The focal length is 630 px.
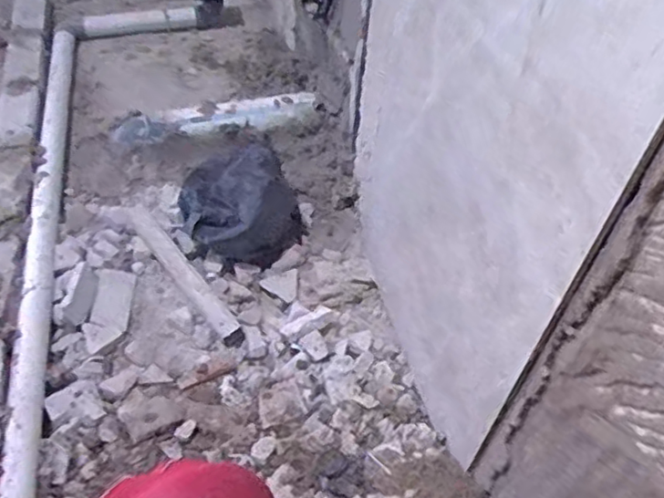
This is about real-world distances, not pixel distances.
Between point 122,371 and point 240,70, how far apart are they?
917mm

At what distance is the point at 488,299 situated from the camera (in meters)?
0.69

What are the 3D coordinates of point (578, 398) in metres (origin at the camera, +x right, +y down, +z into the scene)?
(0.222, 0.134, 0.578)

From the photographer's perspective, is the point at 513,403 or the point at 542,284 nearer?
the point at 542,284

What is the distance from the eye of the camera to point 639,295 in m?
0.47

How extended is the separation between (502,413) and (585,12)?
1.398 ft

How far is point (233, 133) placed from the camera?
4.504ft

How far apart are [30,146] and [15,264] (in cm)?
45.8

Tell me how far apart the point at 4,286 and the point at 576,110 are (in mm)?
990

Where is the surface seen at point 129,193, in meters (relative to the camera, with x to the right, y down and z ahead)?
(-0.428, -0.117, 1.328)

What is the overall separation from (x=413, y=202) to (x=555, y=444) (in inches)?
14.00

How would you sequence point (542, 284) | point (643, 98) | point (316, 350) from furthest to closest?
point (316, 350)
point (542, 284)
point (643, 98)

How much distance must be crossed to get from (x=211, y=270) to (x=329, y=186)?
0.31 m

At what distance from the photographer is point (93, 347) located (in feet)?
3.45

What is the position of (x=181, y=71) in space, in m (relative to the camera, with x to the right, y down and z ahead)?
(-0.401, -0.473, 1.678)

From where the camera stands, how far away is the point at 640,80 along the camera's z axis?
0.42 meters

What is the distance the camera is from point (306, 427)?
3.067 feet

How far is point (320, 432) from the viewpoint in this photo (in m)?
0.92

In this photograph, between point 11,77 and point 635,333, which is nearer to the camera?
point 635,333

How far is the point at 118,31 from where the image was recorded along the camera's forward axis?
188.0 cm

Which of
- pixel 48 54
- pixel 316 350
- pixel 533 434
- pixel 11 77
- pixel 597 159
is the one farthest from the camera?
pixel 48 54

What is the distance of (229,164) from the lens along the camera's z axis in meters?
1.27

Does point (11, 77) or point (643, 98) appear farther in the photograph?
point (11, 77)
